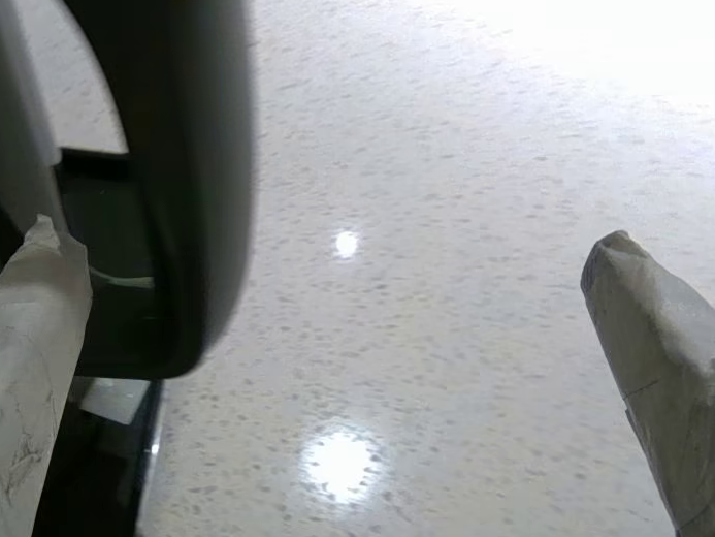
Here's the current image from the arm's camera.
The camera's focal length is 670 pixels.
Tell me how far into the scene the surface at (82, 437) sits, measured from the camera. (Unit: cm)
Approx. 24.9cm

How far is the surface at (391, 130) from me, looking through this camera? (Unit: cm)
Approx. 40.4cm

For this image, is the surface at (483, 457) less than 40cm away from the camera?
Yep

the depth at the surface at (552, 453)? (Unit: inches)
Approx. 11.7in

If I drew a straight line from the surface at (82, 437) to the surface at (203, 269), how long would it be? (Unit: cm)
Approx. 15.8cm

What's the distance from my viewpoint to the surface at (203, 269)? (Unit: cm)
Approx. 12.9cm

